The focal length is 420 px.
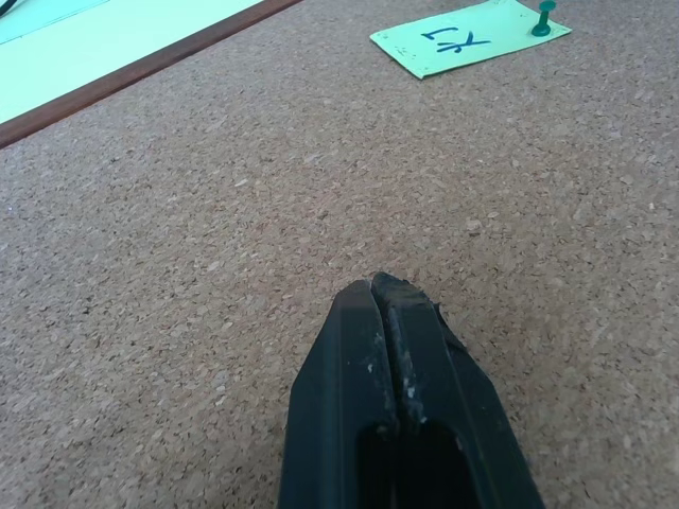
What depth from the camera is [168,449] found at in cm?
9.2

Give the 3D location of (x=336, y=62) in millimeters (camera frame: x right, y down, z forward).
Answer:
(-2, -89, 190)

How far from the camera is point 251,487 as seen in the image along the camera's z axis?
8.6 cm

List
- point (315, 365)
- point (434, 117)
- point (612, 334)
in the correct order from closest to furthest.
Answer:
point (315, 365)
point (612, 334)
point (434, 117)

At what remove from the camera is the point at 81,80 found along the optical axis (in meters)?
0.214

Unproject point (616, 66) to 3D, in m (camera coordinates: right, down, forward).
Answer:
(0.107, -0.074, 0.161)

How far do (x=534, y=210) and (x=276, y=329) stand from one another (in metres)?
0.081

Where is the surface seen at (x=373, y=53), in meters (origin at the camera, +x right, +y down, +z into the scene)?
(0.015, -0.093, 0.190)

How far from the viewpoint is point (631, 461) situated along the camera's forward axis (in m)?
0.080

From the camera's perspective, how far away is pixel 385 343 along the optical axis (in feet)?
0.232

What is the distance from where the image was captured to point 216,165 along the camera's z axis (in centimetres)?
15.3

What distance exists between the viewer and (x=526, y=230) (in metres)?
0.117

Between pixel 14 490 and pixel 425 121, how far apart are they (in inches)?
6.23

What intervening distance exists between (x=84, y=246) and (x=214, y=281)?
0.170 ft

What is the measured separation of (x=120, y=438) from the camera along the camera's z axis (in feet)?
0.312

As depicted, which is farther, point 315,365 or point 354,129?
point 354,129

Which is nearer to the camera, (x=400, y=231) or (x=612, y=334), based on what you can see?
(x=612, y=334)

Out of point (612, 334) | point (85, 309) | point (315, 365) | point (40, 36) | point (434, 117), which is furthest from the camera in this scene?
point (40, 36)

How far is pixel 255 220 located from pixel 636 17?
0.190m

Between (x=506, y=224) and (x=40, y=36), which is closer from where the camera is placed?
(x=506, y=224)

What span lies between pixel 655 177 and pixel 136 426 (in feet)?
0.517

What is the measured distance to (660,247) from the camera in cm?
10.8

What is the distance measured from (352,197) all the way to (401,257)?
0.029m
